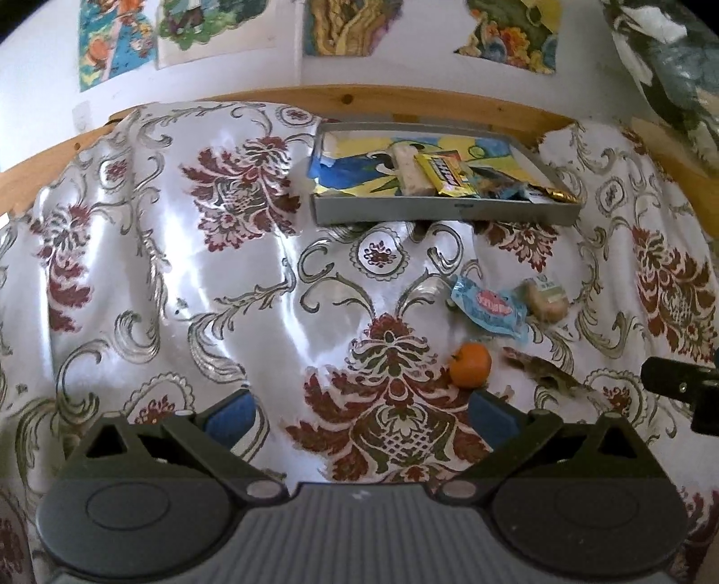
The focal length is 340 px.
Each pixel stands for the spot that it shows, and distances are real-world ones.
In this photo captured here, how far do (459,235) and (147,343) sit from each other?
0.33m

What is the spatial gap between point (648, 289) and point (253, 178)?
1.647 ft

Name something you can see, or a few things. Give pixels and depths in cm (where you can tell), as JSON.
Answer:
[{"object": "yellow packet", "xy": [445, 173], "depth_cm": 37.4}, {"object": "small orange", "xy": [471, 365], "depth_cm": 25.7}, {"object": "dark brownish scrap", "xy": [548, 373], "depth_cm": 24.7}, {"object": "wooden rail", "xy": [382, 101], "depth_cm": 50.9}, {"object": "clear-wrapped biscuit pack", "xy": [546, 294]}, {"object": "blue snack packet", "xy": [490, 310], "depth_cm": 31.3}]

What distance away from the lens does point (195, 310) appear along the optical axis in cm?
26.4

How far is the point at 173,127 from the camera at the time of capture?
346 millimetres

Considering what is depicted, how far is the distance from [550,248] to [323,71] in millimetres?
516

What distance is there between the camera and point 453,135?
20.88 inches

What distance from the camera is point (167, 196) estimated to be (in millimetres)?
292

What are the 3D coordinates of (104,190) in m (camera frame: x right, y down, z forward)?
(-0.304, -0.142, 0.284)

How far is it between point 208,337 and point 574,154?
59.0 centimetres

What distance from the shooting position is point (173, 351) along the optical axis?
0.743ft

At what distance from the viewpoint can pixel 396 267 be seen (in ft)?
1.10

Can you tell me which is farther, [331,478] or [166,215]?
[166,215]

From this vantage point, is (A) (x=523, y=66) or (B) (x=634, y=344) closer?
(B) (x=634, y=344)

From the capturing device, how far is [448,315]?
32.1cm

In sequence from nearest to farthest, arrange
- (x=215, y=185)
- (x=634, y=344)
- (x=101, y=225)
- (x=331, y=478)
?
(x=331, y=478), (x=634, y=344), (x=101, y=225), (x=215, y=185)

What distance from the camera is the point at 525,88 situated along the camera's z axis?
1.739 feet

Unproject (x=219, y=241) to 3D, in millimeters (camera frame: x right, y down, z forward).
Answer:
(-149, -73, 319)
